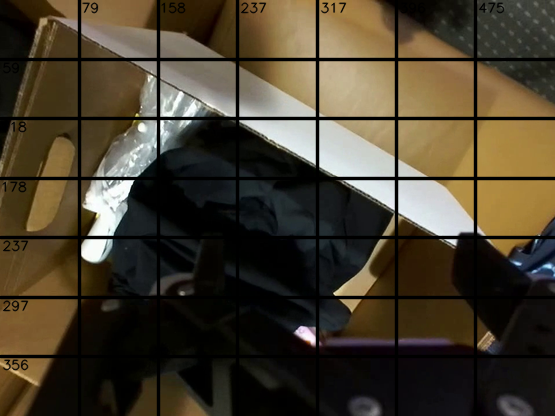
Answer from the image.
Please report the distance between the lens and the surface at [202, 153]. 17.8 inches.
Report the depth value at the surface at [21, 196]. 14.4 inches.
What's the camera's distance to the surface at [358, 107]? 22.0 inches.
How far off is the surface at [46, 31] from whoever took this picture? 11.5 inches.
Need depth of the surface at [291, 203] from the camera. 17.3 inches.
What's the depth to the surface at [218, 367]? 3.7 inches.
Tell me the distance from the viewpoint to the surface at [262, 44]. 21.6 inches.
